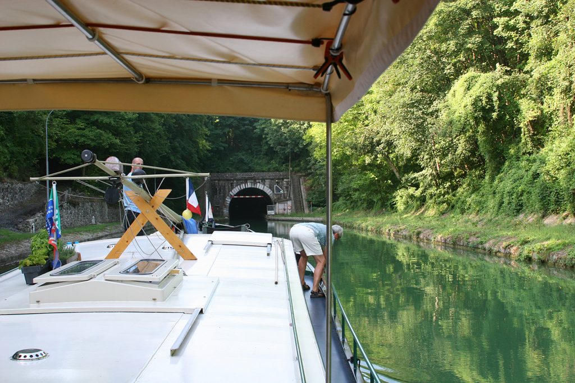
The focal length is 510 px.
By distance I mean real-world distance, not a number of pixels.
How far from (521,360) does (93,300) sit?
526 centimetres

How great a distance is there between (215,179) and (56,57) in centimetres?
3952

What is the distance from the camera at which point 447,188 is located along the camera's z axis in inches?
903

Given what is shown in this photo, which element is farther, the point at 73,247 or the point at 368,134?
the point at 368,134

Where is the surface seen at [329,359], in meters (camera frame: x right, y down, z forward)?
(0.20, 0.80, 2.45)

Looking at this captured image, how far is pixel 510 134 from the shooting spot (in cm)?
1909

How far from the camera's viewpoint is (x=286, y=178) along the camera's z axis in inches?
1651

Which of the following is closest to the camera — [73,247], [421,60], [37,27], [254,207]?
[37,27]

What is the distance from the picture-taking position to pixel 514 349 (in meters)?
6.80

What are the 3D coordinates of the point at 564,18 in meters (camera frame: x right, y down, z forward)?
(7.77, -4.85, 14.34)

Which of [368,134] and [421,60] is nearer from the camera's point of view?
[421,60]

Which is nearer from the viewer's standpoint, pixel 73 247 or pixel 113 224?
pixel 73 247

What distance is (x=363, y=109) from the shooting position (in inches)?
1161

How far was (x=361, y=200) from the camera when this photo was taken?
33.4 metres

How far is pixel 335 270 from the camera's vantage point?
13.5 metres

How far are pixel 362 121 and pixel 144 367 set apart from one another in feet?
94.6

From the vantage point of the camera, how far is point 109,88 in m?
2.62

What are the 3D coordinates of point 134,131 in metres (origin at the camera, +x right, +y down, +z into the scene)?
(-8.63, -3.39, 28.88)

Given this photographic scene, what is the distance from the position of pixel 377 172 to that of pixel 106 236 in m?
16.2

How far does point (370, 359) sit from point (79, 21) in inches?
210

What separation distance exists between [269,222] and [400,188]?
1212cm

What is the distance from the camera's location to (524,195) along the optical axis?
16688mm

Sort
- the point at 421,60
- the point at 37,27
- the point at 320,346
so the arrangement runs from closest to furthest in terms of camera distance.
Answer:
the point at 37,27
the point at 320,346
the point at 421,60
